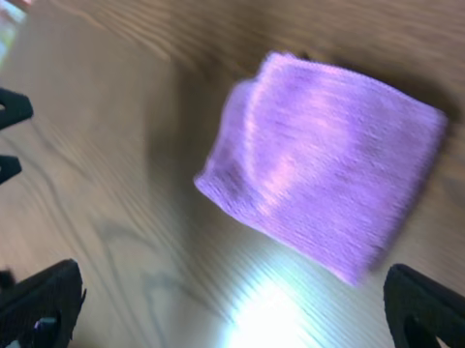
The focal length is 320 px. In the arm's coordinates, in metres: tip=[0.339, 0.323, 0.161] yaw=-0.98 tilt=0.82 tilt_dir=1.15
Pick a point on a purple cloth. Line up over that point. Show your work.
Purple cloth: at (320, 160)
Going straight down, the gripper lands at: (334, 267)
Error right in the image ≈ 0.000 m
Error up in the image ≈ 0.071 m
Image right, in the arm's axes = (cos(yaw), sin(yaw)) = (cos(-0.98), sin(-0.98)) = (0.557, -0.830)
Image up, in the arm's axes = (-sin(yaw), cos(yaw)) = (0.830, 0.557)
Move = error right * image right + error up * image up = 0.000 * (0.557, -0.830) + 0.071 * (0.830, 0.557) = (0.059, 0.040) m
Goal = tip + move = (0.339, 0.323) + (0.059, 0.040) = (0.398, 0.363) m
Length of the move = sqrt(0.059^2 + 0.040^2) = 0.071 m
Lined up already (within 0.02 m)? 0.071 >= 0.02, so no
